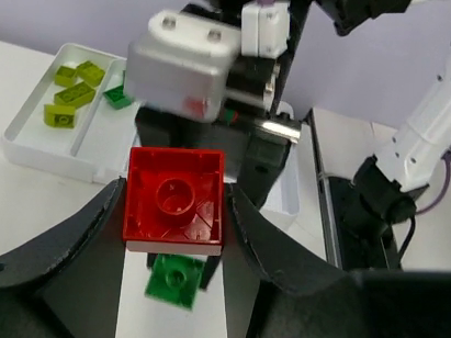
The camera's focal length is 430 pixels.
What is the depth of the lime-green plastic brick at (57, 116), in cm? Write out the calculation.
Physical size ≈ 4.7 cm
Endpoints: (44, 116), (75, 116)
Size in pixels = 75 - 44 = 31 px
Depth = focal length * physical size / size in pixels = 430 * 4.7 / 31 = 65.2 cm
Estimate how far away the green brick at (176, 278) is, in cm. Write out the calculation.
Physical size ≈ 3.0 cm
Endpoints: (152, 271), (198, 286)
Size in pixels = sqrt((198 - 152)^2 + (286 - 271)^2) = 48 px
Depth = focal length * physical size / size in pixels = 430 * 3.0 / 48 = 26.9 cm
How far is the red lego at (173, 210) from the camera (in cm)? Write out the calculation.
Physical size ≈ 3.4 cm
Endpoints: (172, 252), (176, 148)
Size in pixels = sqrt((176 - 172)^2 + (252 - 148)^2) = 104 px
Depth = focal length * physical size / size in pixels = 430 * 3.4 / 104 = 14.1 cm
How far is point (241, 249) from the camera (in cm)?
8.9
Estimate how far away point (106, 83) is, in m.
0.767
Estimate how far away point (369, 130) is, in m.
0.877
